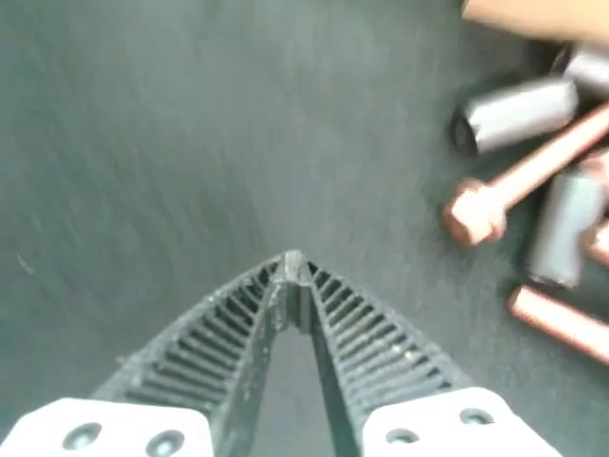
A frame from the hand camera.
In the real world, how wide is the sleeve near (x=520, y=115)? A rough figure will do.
approx. 2 centimetres
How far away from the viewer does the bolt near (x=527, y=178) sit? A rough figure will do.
approx. 15 centimetres
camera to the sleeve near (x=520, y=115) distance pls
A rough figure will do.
approx. 16 centimetres
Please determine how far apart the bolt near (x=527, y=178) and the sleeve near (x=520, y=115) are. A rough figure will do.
approx. 2 centimetres
